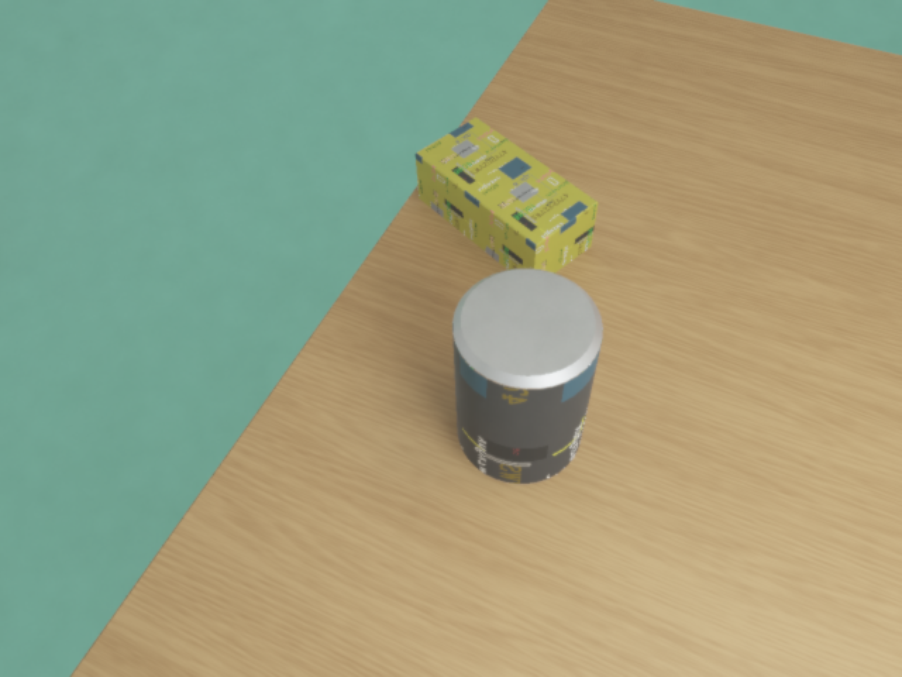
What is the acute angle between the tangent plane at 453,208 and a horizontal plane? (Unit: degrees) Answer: 90
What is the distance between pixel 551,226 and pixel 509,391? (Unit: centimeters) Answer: 17.5
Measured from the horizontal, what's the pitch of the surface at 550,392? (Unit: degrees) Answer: 89
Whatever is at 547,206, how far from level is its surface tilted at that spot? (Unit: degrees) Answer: 0
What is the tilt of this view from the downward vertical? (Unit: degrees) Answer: 36
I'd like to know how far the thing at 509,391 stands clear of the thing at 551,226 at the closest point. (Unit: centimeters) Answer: 7.3
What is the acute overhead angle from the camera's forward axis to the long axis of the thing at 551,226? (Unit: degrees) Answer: 39
